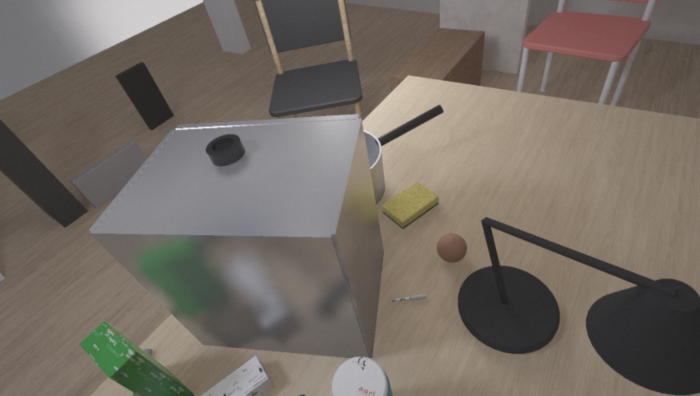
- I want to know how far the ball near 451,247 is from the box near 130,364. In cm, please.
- 53.8 cm
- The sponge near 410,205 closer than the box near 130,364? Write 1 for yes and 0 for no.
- 0
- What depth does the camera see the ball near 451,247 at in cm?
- 69.0 cm
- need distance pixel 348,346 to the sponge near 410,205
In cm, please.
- 34.5 cm
